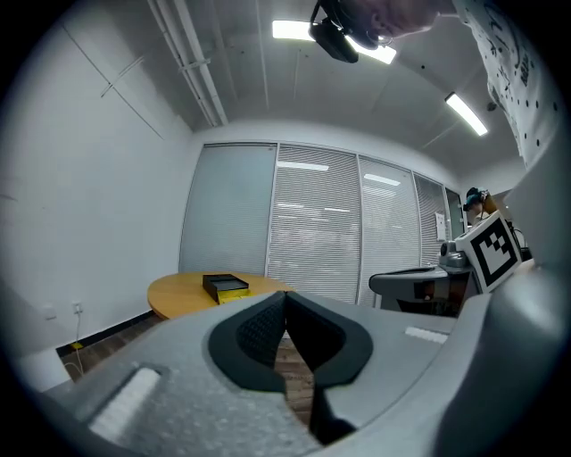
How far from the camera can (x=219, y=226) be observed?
135.1 centimetres

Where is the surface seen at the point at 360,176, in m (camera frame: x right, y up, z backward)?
(0.920, 0.635, -1.446)

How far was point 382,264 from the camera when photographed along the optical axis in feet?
4.427

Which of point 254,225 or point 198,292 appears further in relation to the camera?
point 254,225

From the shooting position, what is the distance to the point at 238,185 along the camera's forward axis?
140.0 centimetres

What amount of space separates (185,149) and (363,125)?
250.6 cm

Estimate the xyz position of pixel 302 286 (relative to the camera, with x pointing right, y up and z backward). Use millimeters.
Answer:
(176, -592, -1315)

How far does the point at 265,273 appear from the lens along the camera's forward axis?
131.2 cm

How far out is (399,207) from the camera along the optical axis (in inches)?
56.56

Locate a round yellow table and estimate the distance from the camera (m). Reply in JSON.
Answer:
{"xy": [183, 292], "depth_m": 0.583}

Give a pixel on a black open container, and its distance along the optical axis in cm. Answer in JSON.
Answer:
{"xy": [225, 286], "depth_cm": 64.1}

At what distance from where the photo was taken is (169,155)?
1108mm

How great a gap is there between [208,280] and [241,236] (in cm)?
72.0

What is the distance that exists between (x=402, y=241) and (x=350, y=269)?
0.841m

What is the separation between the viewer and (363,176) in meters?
1.453

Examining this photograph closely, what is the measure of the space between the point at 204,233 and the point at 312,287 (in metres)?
1.288

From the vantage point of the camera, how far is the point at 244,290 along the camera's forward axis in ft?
2.237

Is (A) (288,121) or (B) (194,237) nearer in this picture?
(B) (194,237)
